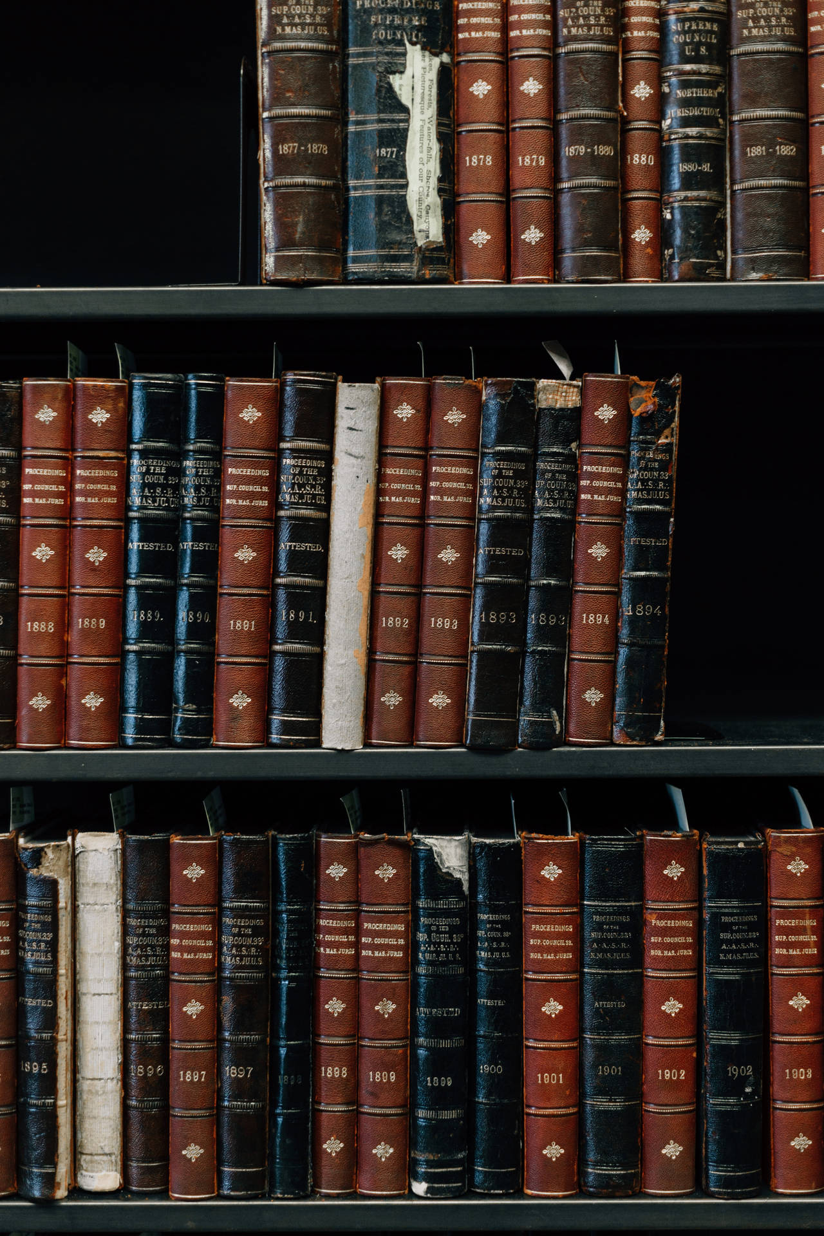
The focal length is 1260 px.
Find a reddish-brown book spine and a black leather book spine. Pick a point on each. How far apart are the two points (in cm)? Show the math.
Reddish-brown book spine: at (44, 560), depth ≈ 80.3 cm
Black leather book spine: at (302, 555), depth ≈ 80.2 cm
Gap in the image plane ≈ 16.5 cm
Depth gap = 80.3 − 80.2 = 0.1 cm
Straight-line distance = √(gap in the image plane² + depth gap²) = √(16.5² + 0.1²) = 16.5 cm
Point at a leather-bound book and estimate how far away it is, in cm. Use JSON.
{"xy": [446, 561], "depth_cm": 80.5}
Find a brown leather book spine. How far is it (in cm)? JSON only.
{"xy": [597, 559], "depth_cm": 80.5}
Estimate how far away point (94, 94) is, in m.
1.027
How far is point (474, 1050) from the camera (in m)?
0.818
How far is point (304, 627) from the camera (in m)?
0.806
